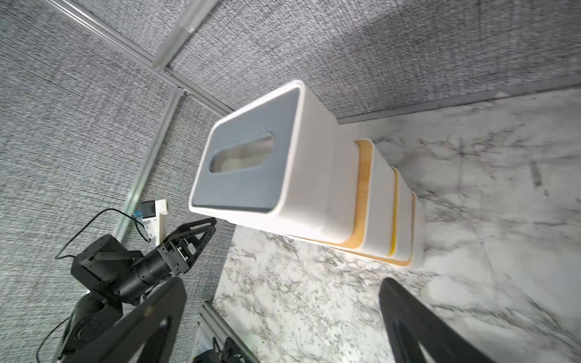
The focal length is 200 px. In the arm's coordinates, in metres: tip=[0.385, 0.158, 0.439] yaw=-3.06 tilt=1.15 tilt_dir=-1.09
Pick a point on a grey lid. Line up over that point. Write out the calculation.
Grey lid: at (243, 185)
Spot straight below the gripper: (437, 303)
Offset right in the image ~ -0.073 m
Offset up in the image ~ 0.086 m
Image right, in the arm's axes = (cos(yaw), sin(yaw)) = (cos(-3.06), sin(-3.06)) = (-0.997, -0.082)
Image up, in the arm's axes = (-sin(yaw), cos(yaw)) = (0.082, -0.997)
Move = offset right * image right + offset up * image up = -0.073 * (-0.997, -0.082) + 0.086 * (0.082, -0.997) = (0.080, -0.080) m
Goal = tip + move = (0.385, 0.158) + (0.080, -0.080) = (0.465, 0.078) m
Distance to move = sqrt(0.080**2 + (-0.080)**2) = 0.113 m
Lined up before moving (within 0.02 m)? 0.113 >= 0.02, so no
